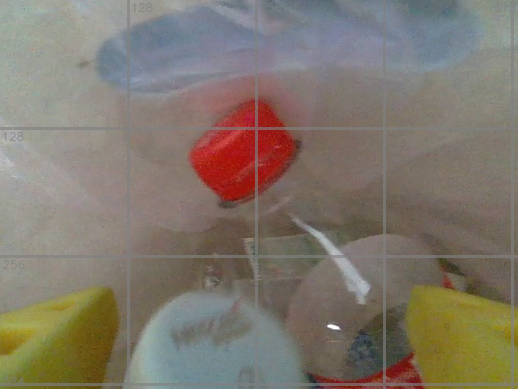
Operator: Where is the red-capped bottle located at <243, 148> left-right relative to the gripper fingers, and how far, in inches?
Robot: Left: 0.2 inches
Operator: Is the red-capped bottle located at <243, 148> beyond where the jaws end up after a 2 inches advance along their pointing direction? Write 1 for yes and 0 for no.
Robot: 0
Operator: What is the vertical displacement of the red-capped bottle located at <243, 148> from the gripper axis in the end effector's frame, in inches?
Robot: Up: 1.2 inches
